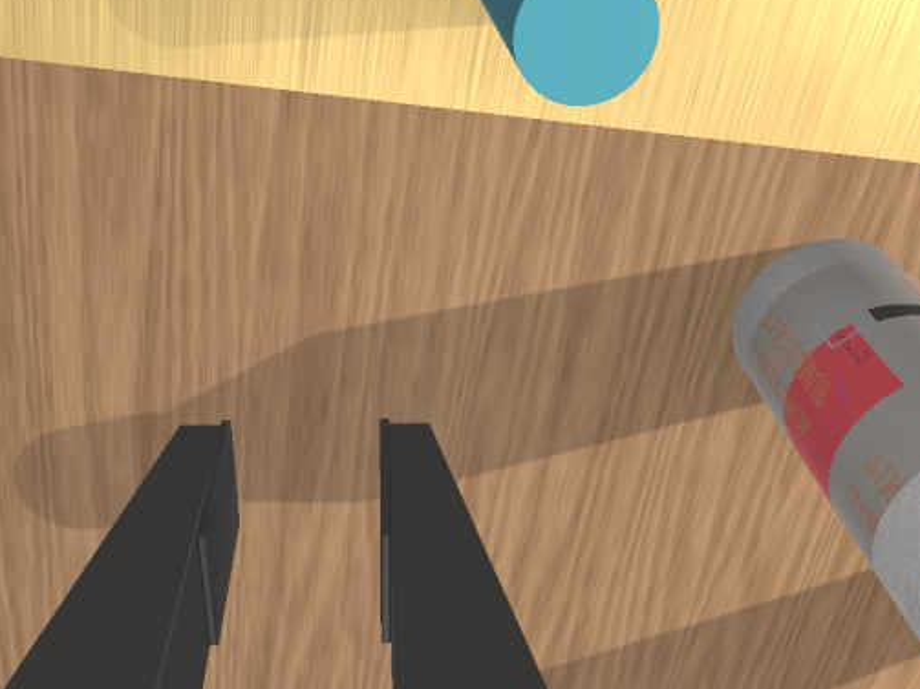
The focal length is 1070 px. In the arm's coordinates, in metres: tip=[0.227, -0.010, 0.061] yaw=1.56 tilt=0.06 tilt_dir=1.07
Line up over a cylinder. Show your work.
Cylinder: pixel (564, 4)
Where the gripper would land: (309, 97)
Gap right in the picture ≈ 0.052 m
Gap up in the picture ≈ 0.041 m
Picture right, in the arm's axes = (cos(yaw), sin(yaw)) = (cos(1.56), sin(1.56)) = (0.011, 1.000)
Picture up, in the arm's axes = (-sin(yaw), cos(yaw)) = (-1.000, 0.011)
Move = gap right · picture right + gap up · picture up = 0.052 · (0.011, 1.000) + 0.041 · (-1.000, 0.011) = (-0.040, 0.052) m
Target = tip + move = (0.227, -0.010) + (-0.040, 0.052) = (0.187, 0.042) m
Length of the move = √((-0.040)² + 0.052²) = 0.066 m
Lined up already (within 0.02 m)? 0.066 ≥ 0.02, so no
